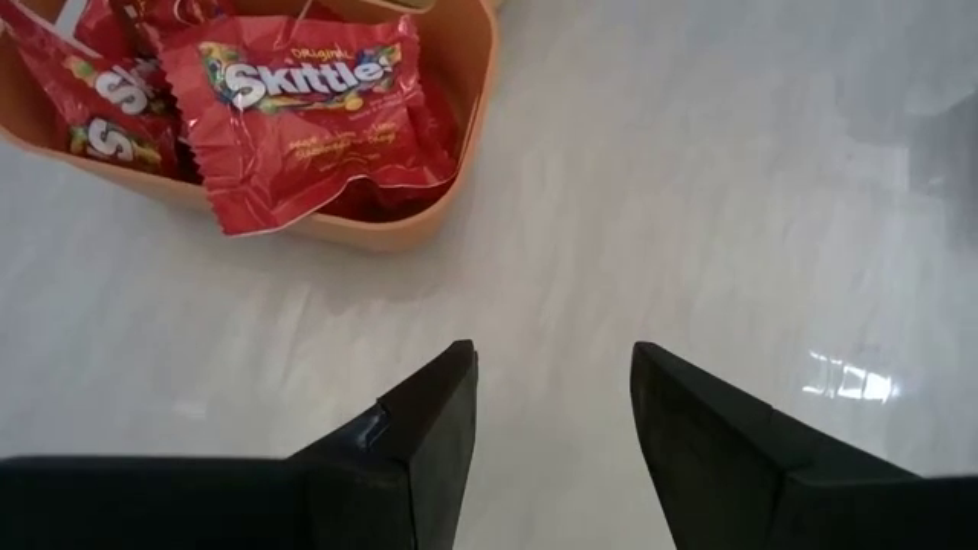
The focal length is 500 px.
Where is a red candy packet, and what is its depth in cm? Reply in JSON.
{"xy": [297, 90], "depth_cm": 15.3}
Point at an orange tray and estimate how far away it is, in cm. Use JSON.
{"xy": [469, 28], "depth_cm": 18.9}
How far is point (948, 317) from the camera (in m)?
0.24
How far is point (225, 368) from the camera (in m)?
0.20
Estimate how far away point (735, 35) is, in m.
0.26
